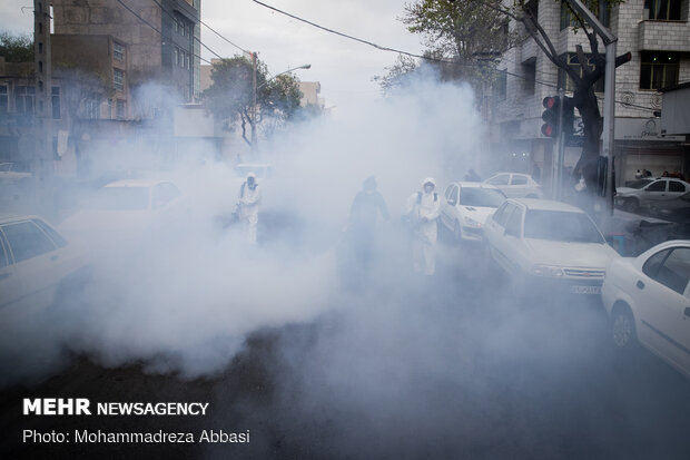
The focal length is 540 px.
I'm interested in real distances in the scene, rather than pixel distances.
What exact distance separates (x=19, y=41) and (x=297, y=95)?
2239 centimetres

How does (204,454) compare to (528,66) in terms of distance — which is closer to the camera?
(204,454)

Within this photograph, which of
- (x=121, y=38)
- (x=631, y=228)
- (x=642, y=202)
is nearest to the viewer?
(x=631, y=228)

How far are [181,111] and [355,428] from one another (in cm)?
4055

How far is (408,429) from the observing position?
3.74 m

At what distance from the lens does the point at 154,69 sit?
42812 mm

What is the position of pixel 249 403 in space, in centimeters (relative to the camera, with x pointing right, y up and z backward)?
(-72, -132, -410)

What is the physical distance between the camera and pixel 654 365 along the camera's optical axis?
17.1 ft

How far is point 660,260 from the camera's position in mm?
5113

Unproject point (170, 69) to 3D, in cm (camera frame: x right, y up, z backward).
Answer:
(-1456, 1340, -4516)

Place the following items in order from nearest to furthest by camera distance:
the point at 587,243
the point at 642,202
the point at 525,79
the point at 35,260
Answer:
1. the point at 35,260
2. the point at 587,243
3. the point at 642,202
4. the point at 525,79

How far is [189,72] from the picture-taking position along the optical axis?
50875 millimetres

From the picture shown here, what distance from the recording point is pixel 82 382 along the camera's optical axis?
4414 millimetres

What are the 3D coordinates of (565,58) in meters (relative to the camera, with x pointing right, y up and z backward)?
(10.69, 8.29, -26.14)

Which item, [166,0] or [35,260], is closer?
[35,260]

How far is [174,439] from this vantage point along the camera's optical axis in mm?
3625

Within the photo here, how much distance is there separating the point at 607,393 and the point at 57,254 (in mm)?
5430

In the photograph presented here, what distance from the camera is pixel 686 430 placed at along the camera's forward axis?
391cm

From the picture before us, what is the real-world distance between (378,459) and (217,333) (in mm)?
2625

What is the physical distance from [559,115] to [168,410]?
31.8ft

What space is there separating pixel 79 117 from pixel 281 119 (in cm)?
1604

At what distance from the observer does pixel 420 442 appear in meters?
3.57

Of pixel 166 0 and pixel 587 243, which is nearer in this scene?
pixel 587 243
